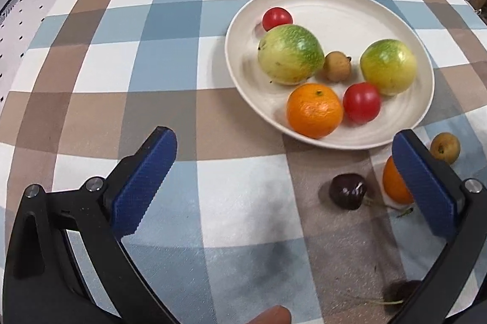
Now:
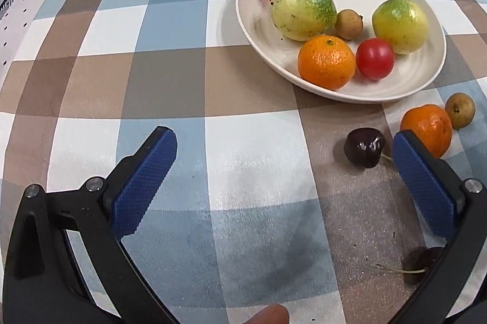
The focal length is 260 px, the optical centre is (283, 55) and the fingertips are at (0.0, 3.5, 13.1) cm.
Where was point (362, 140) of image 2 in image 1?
[345, 186]
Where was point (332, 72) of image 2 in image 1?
[319, 124]
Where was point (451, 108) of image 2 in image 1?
[435, 149]
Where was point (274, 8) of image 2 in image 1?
[260, 54]
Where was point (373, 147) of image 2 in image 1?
[355, 193]
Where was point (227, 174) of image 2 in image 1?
[218, 215]
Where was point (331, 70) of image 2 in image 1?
[319, 122]
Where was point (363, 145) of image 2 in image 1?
[346, 190]
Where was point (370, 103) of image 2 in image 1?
[355, 150]
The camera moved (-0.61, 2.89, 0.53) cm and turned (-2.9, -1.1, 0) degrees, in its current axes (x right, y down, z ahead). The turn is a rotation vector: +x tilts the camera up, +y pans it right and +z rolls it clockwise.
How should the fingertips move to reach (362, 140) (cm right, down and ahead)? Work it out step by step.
Same point in image 1: (345, 186)
Lens distortion: too large to triangulate
Estimated depth ≈ 17.1 cm
Right of the camera ≈ 5.6 cm
Down from the camera ≈ 6.1 cm
Offset = (right, down, depth) - fingertips = (5.6, 6.1, 17.1) - (0.0, 3.5, 13.1) = (5.6, 2.6, 4.0) cm
Between the fingers? no
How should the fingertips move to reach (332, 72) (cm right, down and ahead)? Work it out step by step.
Same point in image 1: (319, 124)
Lens distortion: small
Without the rotation = (319, 124) rotated by (2.9, 1.1, 0) degrees = (324, 110)
Parallax in y = 110 - 72 = 38 px
Pixels from centre = 110 - 55 = 55 px
Depth = (focal length · move down - pixels from centre · move ahead) / parallax = (260 · 2.89 - 55 · 0.53) / 38 = (751.4 - 29.15) / 38 = 722.25 / 38 = 19.0 cm
Right of the camera = (x - centre x) · depth / focal length = (332 - 283) · 19.0 / 260 = 3.6 cm
Down from the camera = (y - centre y) · depth / focal length = (72 - 55) · 19.0 / 260 = 1.2 cm
Offset = (right, down, depth) - fingertips = (3.6, 1.2, 19.0) - (0.0, 3.5, 13.1) = (3.6, -2.3, 5.9) cm
Between the fingers? no
